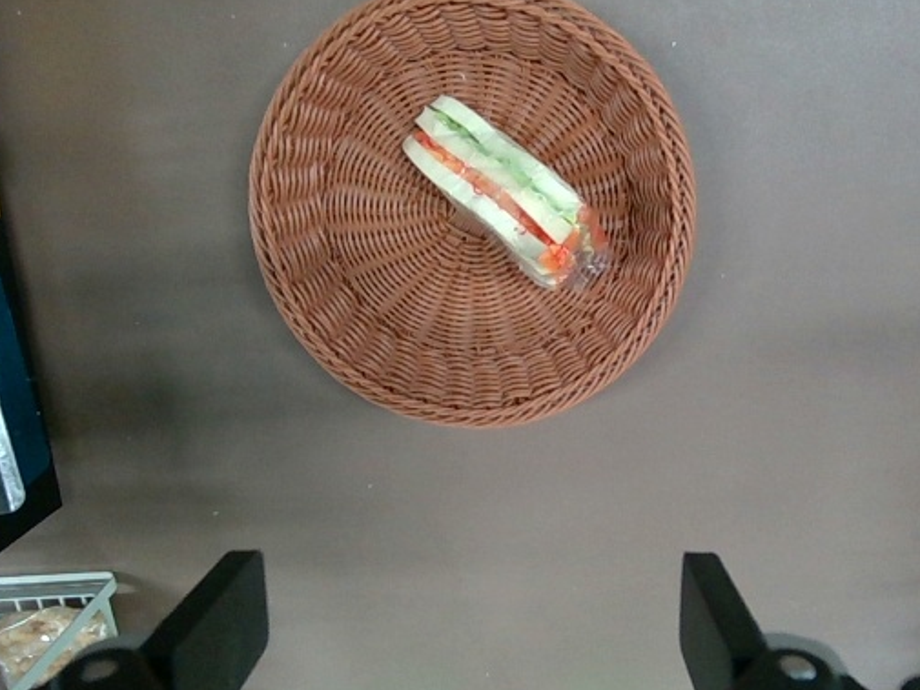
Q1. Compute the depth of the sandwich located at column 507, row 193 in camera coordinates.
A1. It's about 41.0 cm away.

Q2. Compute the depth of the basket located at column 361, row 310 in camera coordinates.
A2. It's about 52.5 cm away.

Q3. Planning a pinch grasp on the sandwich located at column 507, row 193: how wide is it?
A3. 4.9 cm

